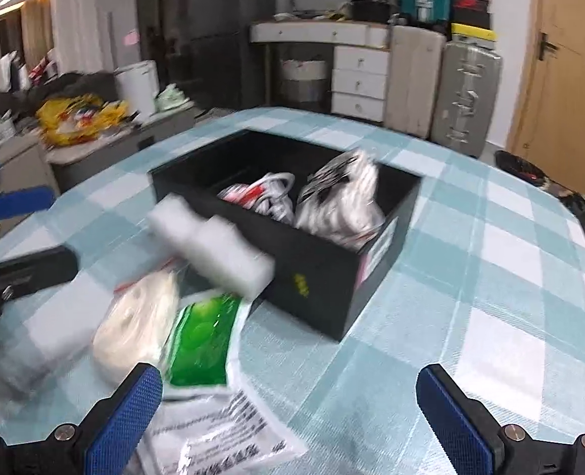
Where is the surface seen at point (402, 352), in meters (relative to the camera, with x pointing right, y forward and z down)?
(0.072, 0.181, 0.072)

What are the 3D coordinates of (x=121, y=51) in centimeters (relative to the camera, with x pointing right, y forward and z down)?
(-178.9, 252.1, -207.9)

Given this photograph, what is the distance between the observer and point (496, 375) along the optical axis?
0.533 feet

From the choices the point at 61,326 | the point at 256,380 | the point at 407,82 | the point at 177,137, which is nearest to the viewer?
the point at 256,380

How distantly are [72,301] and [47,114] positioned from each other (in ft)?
3.78

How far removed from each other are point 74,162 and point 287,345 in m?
0.91

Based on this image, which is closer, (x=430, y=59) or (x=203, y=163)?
(x=203, y=163)

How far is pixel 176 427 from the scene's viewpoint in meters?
0.12

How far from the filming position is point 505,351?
0.18 meters

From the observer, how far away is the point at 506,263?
25.7cm

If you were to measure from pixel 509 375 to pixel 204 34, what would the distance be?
2664 millimetres

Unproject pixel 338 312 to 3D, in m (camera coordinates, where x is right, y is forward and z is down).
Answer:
(0.026, 0.172, 0.042)

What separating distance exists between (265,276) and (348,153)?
0.12 metres

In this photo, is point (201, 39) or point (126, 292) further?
point (201, 39)

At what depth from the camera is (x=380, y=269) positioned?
0.20m

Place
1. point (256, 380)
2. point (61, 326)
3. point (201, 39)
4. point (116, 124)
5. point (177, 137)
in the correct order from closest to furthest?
point (256, 380) < point (61, 326) < point (177, 137) < point (116, 124) < point (201, 39)

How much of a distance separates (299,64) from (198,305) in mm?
2028

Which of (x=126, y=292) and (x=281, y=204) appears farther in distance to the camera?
(x=281, y=204)

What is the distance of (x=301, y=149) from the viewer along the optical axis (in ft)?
0.89

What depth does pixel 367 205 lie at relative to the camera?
0.18 meters

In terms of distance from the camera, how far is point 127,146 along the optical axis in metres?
0.90

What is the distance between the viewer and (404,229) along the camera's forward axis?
231mm

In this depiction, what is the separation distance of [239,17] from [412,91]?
131.3cm
